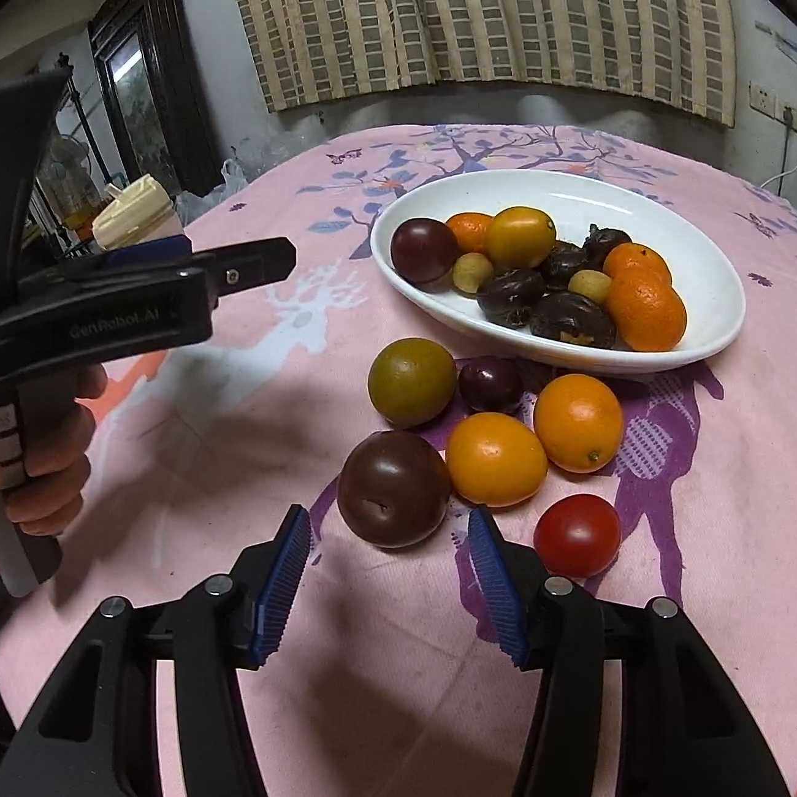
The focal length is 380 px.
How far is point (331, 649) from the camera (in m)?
0.12
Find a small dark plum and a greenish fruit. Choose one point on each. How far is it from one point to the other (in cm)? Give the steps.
Small dark plum: at (490, 384), depth ≈ 15.2 cm
Greenish fruit: at (411, 381), depth ≈ 15.2 cm
Difference across the image ≈ 3.3 cm
Depth difference = 15.2 − 15.2 = 0.0 cm
Distance = √(difference across the image² + depth difference²) = √(3.3² + 0.0²) = 3.3 cm
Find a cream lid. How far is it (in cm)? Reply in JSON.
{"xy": [134, 212], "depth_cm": 23.2}
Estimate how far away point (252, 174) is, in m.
1.04
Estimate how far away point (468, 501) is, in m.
0.14
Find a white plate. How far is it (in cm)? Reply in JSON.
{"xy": [664, 215], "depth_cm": 21.6}
